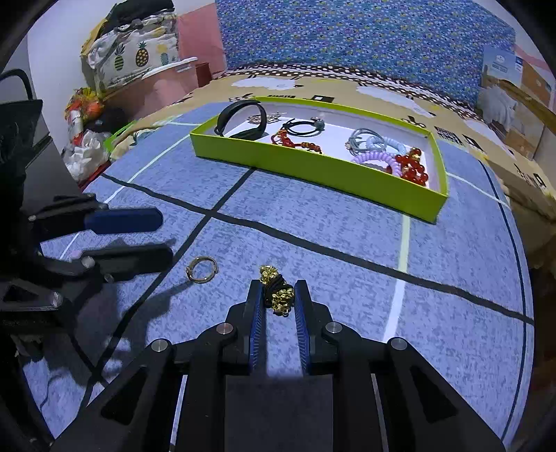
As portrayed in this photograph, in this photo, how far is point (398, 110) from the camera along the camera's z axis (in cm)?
54.3

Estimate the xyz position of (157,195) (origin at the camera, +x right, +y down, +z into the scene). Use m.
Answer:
(-0.126, -0.040, 0.201)

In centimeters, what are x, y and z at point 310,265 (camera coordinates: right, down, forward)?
(2.2, 2.1, 13.9)

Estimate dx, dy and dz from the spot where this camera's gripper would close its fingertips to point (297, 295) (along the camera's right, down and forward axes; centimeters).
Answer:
(1.0, -0.5, -2.3)

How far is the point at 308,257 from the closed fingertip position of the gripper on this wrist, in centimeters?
3.2

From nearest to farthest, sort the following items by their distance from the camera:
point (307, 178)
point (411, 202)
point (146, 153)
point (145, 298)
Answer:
1. point (145, 298)
2. point (411, 202)
3. point (307, 178)
4. point (146, 153)

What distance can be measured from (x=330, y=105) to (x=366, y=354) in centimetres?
30.4

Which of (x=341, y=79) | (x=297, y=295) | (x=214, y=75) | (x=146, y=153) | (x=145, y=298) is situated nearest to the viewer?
(x=297, y=295)

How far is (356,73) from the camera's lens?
2.947 ft

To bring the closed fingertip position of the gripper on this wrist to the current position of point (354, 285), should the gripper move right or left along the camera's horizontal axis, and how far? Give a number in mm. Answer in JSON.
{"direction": "right", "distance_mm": 49}

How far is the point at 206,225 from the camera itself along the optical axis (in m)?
0.168

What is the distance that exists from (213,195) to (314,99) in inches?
22.28

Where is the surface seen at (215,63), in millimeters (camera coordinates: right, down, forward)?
(-425, -1196, 1109)

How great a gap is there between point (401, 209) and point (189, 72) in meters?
1.250

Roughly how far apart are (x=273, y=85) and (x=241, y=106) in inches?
27.06

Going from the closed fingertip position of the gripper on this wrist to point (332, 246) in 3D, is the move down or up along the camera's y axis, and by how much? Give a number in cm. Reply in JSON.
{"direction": "up", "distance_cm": 2.7}

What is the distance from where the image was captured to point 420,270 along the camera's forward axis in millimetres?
129

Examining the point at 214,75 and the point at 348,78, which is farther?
the point at 214,75

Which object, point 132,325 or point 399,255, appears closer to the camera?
point 132,325

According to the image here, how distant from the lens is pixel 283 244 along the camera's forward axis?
15.1 centimetres

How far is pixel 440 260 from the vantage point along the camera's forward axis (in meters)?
0.131

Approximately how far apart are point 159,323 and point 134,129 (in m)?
0.780

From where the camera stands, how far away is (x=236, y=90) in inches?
27.89

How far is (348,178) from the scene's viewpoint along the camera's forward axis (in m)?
0.170

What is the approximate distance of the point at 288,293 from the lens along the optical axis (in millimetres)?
122

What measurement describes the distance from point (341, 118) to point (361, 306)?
0.259m

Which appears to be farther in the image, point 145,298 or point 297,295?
point 145,298
